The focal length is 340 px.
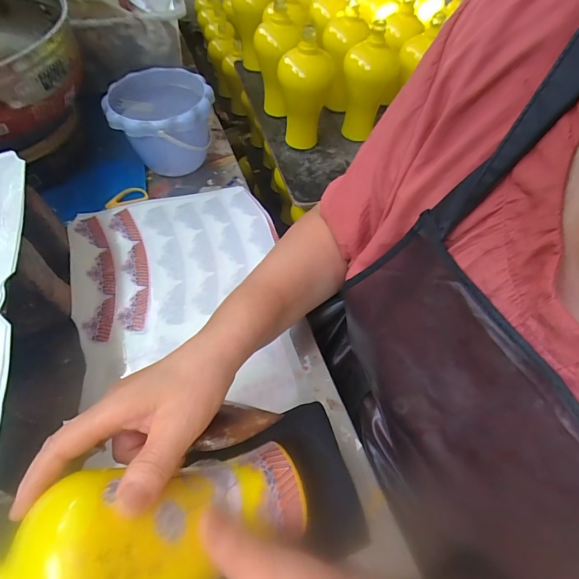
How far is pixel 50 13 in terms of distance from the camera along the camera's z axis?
20.35 inches

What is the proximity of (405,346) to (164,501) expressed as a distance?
0.620 ft

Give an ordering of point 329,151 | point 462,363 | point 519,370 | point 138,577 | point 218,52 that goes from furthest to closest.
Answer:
point 218,52, point 329,151, point 462,363, point 519,370, point 138,577

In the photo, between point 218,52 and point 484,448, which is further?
point 218,52

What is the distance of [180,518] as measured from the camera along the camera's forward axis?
0.669ft

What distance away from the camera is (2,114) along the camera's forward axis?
406mm

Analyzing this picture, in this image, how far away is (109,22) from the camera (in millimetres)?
593

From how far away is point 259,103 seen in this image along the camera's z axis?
2.964 feet

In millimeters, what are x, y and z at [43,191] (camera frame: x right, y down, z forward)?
(-381, -151, 532)

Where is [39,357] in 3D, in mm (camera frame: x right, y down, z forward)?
(-289, 79, 399)

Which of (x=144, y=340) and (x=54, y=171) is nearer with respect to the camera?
(x=144, y=340)

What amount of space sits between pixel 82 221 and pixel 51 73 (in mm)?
185

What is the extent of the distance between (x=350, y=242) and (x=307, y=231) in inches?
2.04

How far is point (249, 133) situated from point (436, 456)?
1.17 meters

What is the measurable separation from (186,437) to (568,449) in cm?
21.4

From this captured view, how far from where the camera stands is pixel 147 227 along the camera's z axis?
1.696ft

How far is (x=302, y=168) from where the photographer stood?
70.9 cm

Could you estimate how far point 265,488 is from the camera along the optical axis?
239 mm

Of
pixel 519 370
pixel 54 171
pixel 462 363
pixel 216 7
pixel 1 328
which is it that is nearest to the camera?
pixel 519 370

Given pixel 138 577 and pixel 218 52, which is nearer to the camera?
pixel 138 577

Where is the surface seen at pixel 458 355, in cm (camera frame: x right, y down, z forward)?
(11.2, 4.4, 22.8)

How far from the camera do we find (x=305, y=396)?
392mm

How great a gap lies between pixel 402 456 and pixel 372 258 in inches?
6.60
